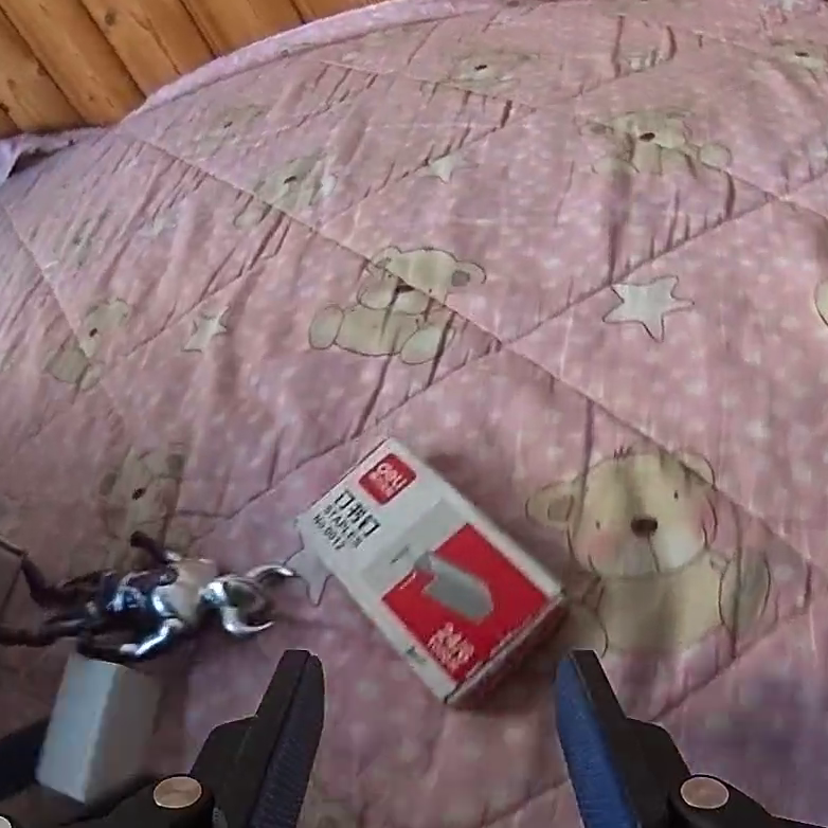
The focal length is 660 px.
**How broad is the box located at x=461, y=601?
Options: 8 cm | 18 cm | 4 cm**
4 cm

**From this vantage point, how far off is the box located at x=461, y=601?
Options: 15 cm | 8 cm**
15 cm

